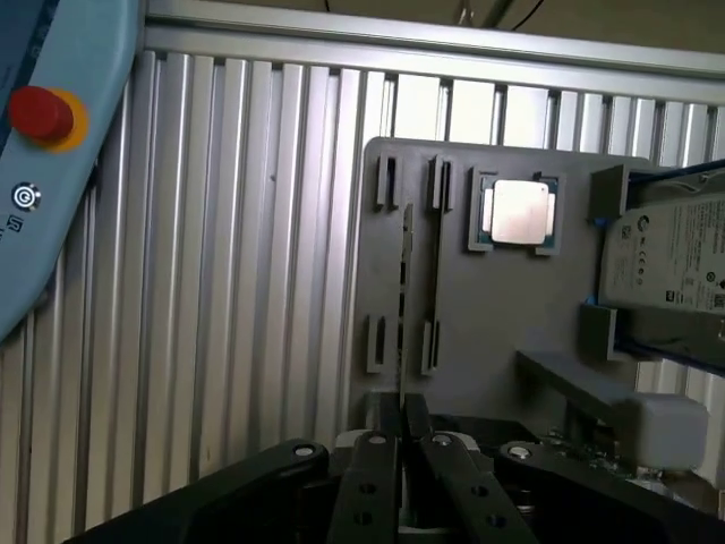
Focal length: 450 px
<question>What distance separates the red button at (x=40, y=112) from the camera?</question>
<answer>24.2cm</answer>
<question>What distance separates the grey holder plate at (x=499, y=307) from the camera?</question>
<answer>31.5cm</answer>
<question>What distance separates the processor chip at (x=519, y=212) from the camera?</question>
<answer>30.0cm</answer>
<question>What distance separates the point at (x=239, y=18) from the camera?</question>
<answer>30.5cm</answer>
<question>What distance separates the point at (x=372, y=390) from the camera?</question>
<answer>31.4cm</answer>
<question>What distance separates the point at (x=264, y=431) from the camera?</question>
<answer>32.0cm</answer>
